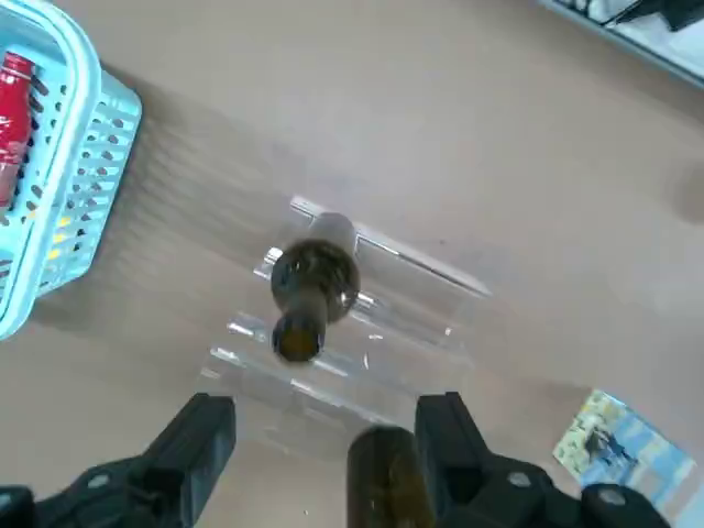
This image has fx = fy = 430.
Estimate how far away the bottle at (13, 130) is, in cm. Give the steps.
Actual span ≈ 17.7 cm
Endpoints: (10, 206), (17, 55)
Span in the image = √((17 − 10)² + (206 − 55)²) = 151 px
Depth = focal length × actual span ÷ span in the image = 430 × 17.7 ÷ 151 = 50.4 cm
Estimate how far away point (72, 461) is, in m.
0.61
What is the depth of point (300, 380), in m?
0.60
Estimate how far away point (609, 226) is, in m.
0.57
